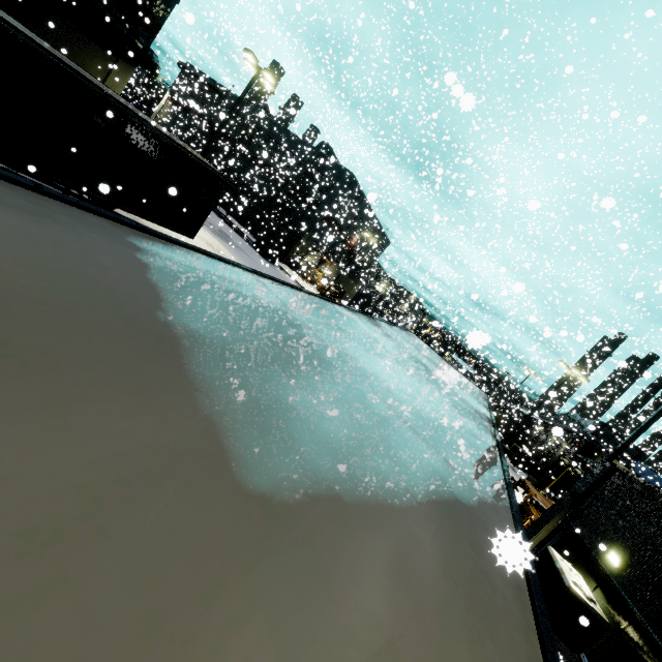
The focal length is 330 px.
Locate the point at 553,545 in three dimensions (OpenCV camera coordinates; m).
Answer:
(7.66, 7.37, 11.37)

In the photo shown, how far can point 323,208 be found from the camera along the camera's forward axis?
44125 mm

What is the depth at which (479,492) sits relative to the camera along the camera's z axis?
206 cm

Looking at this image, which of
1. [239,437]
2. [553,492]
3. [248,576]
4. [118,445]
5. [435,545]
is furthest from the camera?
[553,492]

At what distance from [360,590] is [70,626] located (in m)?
0.63

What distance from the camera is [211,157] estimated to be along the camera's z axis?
52625mm

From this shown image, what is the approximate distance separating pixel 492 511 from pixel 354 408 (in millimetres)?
1038

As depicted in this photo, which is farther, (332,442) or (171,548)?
(332,442)

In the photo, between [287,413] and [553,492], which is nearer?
[287,413]

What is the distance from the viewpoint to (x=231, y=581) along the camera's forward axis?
0.66 metres

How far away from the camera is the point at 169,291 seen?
60.4 inches

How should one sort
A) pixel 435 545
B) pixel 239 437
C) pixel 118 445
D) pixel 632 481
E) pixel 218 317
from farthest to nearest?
pixel 632 481
pixel 218 317
pixel 435 545
pixel 239 437
pixel 118 445

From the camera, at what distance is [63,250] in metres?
1.23

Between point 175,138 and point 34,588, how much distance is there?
15117mm

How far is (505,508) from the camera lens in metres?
2.14

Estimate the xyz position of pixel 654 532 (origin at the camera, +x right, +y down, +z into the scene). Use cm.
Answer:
(806, 502, 826)

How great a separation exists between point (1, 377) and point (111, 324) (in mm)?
392

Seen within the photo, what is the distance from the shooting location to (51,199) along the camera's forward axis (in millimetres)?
1516

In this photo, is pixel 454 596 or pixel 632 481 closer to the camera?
pixel 454 596

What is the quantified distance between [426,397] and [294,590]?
113 inches

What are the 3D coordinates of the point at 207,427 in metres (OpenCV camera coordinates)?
(-0.36, 0.28, 0.97)

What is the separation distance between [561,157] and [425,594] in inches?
453

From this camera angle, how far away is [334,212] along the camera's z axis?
46469mm
